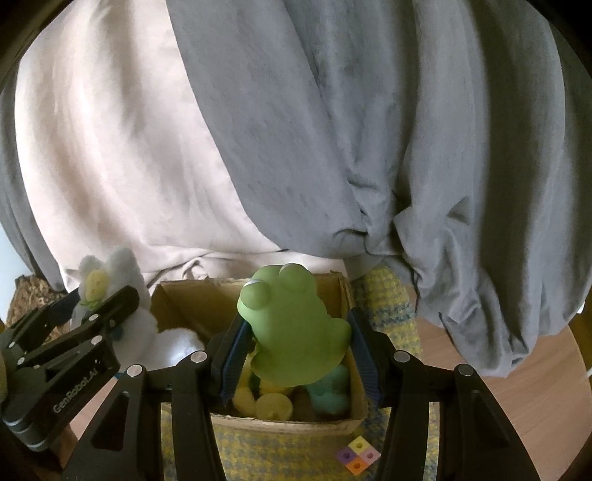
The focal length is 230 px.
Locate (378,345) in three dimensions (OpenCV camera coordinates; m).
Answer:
(0.031, 0.036, 0.080)

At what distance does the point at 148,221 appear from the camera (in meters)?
0.302

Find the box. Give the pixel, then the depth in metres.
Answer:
(185, 300), 0.269 metres

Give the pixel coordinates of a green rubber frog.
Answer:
(296,329)

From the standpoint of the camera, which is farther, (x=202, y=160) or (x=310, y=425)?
(x=202, y=160)

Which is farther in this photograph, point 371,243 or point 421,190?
point 371,243

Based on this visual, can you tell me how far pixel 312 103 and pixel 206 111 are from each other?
0.541 ft

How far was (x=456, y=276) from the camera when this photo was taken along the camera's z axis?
0.286m

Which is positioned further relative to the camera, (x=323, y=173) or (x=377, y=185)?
(x=377, y=185)

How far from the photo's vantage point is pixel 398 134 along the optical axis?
27.0cm

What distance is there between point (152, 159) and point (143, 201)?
2.62 inches

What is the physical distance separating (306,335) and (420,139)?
0.200m

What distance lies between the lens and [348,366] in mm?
221

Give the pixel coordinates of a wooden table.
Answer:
(518, 400)

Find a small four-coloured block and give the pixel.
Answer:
(358,459)

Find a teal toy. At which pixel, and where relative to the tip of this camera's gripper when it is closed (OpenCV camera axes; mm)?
(329, 396), offset (33, 118, 83)

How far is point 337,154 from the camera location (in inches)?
9.17

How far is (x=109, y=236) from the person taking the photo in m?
0.290

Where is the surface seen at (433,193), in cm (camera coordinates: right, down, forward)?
(13.8, -6.2, 19.8)

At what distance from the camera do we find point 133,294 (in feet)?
0.426

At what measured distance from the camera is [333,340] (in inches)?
3.88

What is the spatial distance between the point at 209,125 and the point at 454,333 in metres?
0.482
